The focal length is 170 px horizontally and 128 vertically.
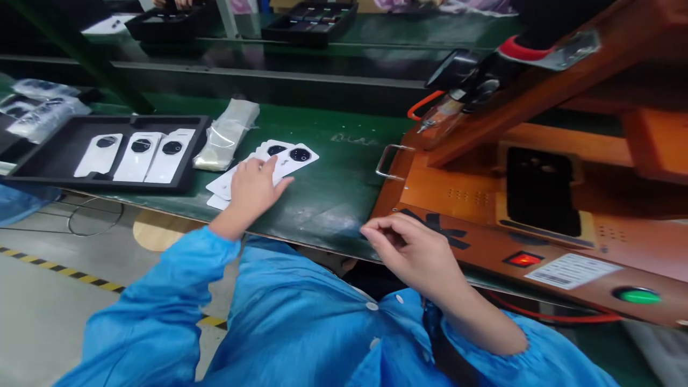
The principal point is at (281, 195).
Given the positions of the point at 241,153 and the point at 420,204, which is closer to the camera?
the point at 420,204

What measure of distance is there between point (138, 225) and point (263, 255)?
0.549 m

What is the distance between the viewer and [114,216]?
1.242 metres

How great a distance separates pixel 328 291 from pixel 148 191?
19.52 inches

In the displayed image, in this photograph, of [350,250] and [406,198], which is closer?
[406,198]

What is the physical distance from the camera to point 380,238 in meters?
0.214

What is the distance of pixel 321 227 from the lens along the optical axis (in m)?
0.350

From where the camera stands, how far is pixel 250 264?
18.98 inches

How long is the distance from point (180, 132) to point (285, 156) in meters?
0.291

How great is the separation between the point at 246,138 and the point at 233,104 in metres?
0.140

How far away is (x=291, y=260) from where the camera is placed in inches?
18.14

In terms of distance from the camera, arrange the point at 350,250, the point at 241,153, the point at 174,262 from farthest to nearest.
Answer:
the point at 241,153
the point at 350,250
the point at 174,262

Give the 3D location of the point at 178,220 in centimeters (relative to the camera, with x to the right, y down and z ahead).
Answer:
(-40.9, 13.1, 68.6)

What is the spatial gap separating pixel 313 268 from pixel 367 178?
31.6 centimetres

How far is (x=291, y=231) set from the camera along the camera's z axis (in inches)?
14.05

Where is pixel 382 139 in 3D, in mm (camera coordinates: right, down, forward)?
(262, -193, 447)

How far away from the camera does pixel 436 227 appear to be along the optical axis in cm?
25.7

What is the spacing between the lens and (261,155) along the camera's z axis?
425mm

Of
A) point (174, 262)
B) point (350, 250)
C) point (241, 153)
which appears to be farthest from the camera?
point (241, 153)

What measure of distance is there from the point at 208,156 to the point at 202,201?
13.8 cm

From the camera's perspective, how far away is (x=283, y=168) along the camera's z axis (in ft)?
1.357

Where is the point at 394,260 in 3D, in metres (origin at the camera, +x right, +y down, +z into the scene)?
(0.129, 0.097, 0.196)
